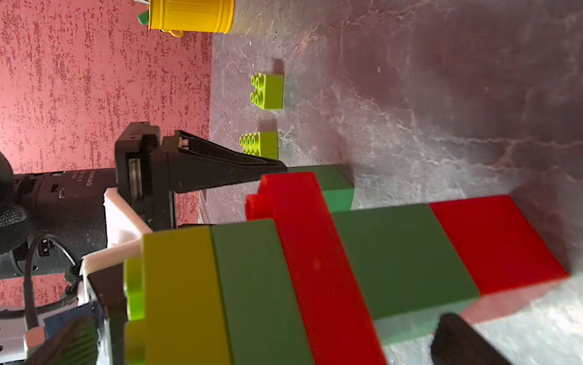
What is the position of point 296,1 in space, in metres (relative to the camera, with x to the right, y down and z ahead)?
(0.004, -0.147, 0.314)

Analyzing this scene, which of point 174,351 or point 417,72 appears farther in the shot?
point 417,72

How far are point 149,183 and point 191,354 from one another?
0.444ft

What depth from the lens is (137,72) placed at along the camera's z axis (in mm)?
690

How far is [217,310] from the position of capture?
9.9 cm

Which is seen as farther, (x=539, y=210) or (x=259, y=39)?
(x=259, y=39)

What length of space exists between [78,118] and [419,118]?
68.7 cm

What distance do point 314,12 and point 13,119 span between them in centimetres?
63.9

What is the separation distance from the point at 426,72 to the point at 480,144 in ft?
0.14

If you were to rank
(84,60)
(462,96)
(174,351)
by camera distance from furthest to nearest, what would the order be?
(84,60) > (462,96) > (174,351)

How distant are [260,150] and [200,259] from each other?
27.6 centimetres

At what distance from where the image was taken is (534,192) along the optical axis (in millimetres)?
147

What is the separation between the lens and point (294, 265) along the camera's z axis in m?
0.11

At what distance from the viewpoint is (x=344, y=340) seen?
0.342 feet

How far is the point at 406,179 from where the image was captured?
0.21 m

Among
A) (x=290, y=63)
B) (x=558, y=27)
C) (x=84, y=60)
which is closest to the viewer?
(x=558, y=27)

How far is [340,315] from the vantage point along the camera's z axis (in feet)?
0.35

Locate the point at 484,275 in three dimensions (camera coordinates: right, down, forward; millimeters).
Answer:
(60, 26, 130)

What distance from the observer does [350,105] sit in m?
0.25

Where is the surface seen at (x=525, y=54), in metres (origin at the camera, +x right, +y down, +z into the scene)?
(0.086, -0.045, 0.142)

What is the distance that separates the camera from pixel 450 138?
0.587 ft

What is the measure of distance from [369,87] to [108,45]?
602mm
